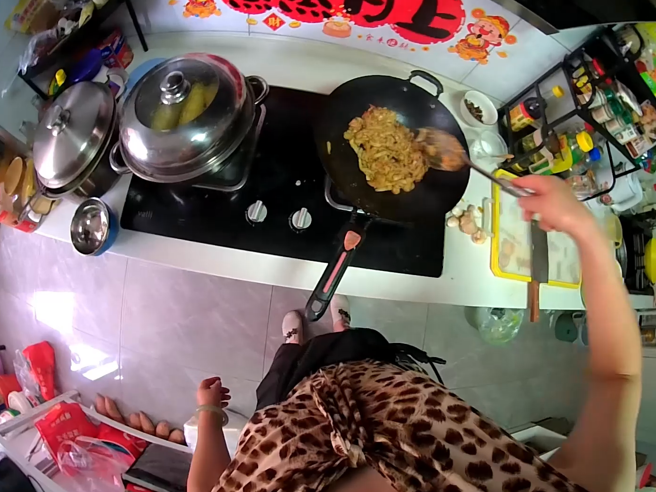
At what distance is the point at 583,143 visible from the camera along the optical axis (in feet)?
1.619

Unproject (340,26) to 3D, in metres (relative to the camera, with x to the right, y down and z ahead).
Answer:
(0.016, -0.528, 0.551)

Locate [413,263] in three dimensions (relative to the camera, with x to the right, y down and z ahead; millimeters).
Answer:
(186, 40, 616)

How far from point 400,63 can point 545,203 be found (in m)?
0.566

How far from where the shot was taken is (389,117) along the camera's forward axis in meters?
0.557

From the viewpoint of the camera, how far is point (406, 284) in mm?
609

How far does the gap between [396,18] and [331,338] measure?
27.58 inches

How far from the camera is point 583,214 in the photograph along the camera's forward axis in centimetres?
23.9

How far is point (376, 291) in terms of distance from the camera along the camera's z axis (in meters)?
0.612

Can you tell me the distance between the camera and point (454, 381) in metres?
1.533

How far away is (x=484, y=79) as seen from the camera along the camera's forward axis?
2.050 ft

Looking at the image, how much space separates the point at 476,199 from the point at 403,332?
3.260 ft

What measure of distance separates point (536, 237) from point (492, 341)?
327 millimetres

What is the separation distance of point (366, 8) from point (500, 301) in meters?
0.791

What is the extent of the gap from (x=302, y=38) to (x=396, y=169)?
1.443 feet

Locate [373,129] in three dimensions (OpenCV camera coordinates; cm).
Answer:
(9.0, -24.0, 55.8)

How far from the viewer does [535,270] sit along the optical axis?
648 mm

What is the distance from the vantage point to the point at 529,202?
330 millimetres
